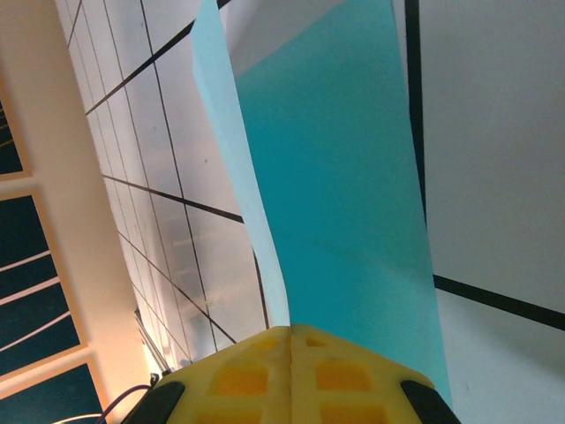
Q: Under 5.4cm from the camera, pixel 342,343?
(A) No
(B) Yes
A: (A) No
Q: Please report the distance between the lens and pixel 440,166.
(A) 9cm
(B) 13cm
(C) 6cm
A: (A) 9cm
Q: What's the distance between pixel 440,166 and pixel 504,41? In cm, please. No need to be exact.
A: 3cm.
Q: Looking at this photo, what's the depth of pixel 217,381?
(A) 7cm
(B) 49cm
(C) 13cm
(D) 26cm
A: (A) 7cm
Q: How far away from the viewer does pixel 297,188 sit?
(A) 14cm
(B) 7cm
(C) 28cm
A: (A) 14cm
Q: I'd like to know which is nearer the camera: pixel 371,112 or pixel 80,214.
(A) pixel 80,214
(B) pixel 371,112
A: (B) pixel 371,112
